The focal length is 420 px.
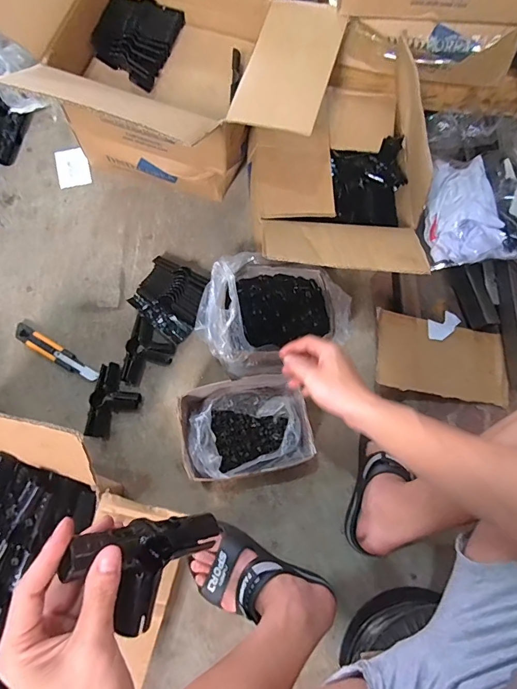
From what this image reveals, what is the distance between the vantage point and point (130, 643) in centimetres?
56.7

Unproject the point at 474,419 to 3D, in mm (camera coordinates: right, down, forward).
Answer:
(409, 143, 788)

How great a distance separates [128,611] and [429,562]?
567 mm

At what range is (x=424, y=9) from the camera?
2.143 ft

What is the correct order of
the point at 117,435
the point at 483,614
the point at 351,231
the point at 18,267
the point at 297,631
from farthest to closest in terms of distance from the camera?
the point at 18,267 → the point at 117,435 → the point at 351,231 → the point at 297,631 → the point at 483,614

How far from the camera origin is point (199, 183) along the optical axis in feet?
2.710

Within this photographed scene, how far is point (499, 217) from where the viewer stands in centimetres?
73.6

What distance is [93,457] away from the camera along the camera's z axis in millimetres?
743

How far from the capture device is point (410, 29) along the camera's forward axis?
0.684 m

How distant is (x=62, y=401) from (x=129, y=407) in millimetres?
123

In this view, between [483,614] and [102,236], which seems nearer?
[483,614]

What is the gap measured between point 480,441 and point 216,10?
0.837 meters

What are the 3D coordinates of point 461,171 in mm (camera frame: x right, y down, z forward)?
(376, -320, 770)

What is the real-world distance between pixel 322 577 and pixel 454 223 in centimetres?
66.2

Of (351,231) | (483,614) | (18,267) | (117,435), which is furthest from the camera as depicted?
(18,267)

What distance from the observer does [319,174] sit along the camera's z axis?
768mm

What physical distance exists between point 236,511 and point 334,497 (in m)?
0.174

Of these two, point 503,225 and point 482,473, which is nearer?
point 482,473

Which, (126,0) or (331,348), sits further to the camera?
(126,0)

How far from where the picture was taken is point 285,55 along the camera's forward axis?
0.666 metres

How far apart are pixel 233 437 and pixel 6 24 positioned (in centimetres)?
73.7

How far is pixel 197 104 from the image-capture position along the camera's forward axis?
77.3 cm

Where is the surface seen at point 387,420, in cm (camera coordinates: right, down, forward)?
(14.3, 8.4, 46.0)
